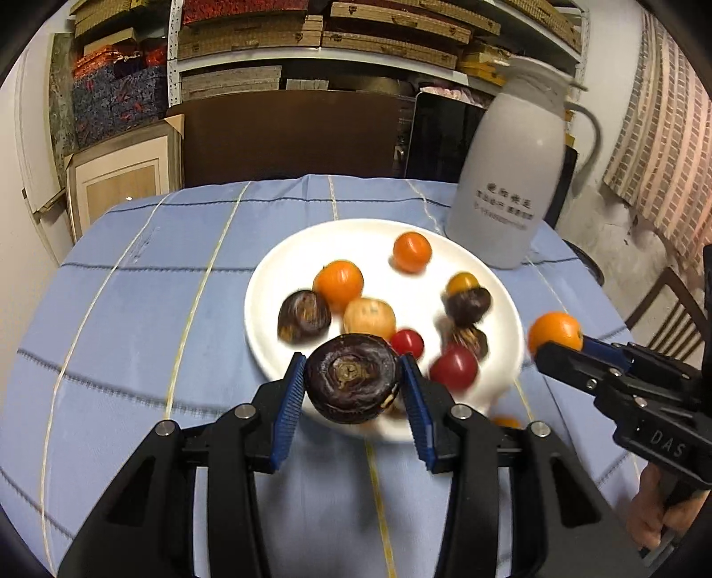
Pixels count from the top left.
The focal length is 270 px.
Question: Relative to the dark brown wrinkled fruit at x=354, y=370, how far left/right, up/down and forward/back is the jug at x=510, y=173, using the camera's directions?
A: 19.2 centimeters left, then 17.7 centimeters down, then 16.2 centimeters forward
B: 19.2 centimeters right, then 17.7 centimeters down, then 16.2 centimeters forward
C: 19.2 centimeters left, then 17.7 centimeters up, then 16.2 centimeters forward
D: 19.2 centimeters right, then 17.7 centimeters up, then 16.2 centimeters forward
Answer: D: 19.2 centimeters right, then 17.7 centimeters up, then 16.2 centimeters forward

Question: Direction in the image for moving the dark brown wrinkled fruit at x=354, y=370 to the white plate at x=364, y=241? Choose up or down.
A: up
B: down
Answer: A: up

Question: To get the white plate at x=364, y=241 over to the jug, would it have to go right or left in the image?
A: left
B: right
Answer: B: right

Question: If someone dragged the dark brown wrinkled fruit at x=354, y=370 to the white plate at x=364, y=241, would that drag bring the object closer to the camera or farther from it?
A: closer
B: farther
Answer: B: farther

